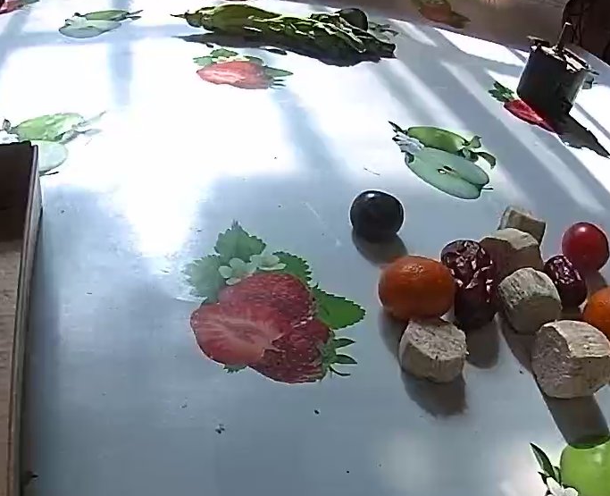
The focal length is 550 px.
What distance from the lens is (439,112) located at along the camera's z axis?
16.57 inches

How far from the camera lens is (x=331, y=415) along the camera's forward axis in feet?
0.65

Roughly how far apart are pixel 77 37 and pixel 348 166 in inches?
12.15

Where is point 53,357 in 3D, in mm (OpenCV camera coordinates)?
(-99, 40, 197)

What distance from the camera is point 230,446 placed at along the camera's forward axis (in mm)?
181

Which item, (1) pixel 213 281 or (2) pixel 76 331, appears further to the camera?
(1) pixel 213 281

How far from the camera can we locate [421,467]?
18.6 centimetres

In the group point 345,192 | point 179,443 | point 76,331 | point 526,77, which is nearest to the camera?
point 179,443

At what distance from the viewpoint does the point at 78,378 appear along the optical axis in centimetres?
19.2

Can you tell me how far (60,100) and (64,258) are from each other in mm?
174

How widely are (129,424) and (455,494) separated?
0.12 meters

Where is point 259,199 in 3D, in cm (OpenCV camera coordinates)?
(-2.4, -2.6, 29.0)

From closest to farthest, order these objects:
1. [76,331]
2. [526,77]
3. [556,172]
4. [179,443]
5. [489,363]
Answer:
[179,443] → [76,331] → [489,363] → [556,172] → [526,77]

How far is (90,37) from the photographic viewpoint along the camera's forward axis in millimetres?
457

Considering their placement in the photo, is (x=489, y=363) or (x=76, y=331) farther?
(x=489, y=363)

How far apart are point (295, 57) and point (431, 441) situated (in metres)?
0.36

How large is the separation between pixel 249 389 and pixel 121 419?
0.162 ft

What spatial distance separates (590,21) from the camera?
1341 millimetres

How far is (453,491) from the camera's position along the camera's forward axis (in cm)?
18.0

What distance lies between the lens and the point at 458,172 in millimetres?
353

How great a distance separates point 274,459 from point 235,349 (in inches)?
1.99

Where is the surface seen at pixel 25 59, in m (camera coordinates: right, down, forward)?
(-0.234, -0.176, 0.415)
